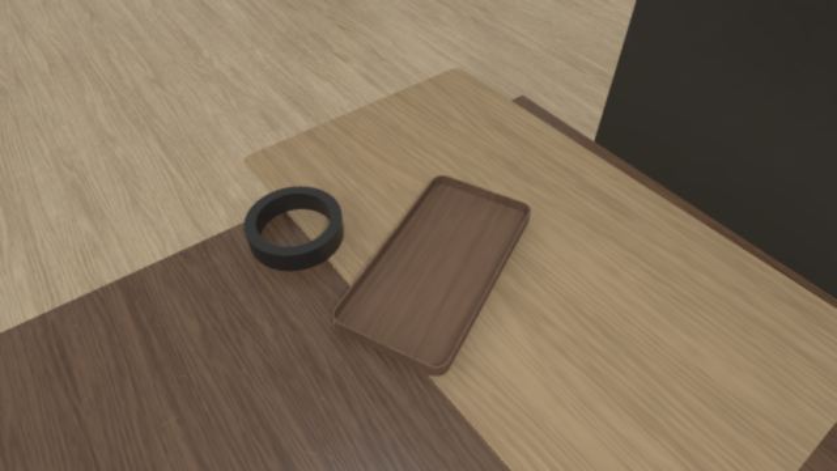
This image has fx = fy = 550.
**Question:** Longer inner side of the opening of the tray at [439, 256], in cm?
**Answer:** 22.0

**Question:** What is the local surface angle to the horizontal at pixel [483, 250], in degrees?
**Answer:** 0

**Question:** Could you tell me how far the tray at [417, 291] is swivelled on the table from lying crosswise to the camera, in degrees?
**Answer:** 62

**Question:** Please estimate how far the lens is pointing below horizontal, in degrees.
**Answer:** 47

